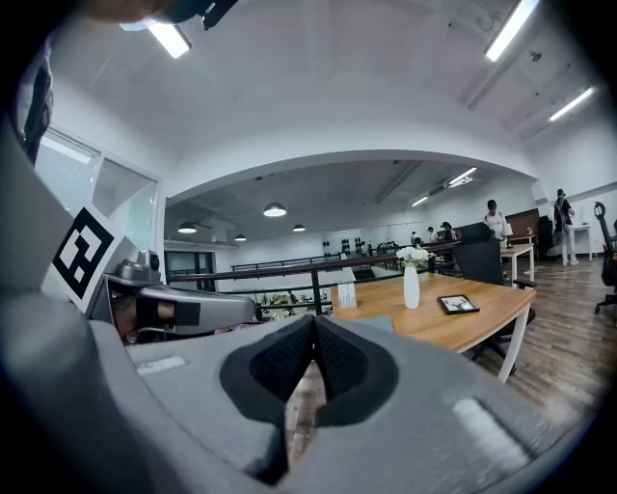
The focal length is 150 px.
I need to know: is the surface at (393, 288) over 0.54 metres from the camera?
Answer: Yep
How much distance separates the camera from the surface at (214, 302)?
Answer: 0.09 metres
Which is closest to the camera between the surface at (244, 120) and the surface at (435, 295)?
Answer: The surface at (435, 295)
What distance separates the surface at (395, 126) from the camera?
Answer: 1.44 metres
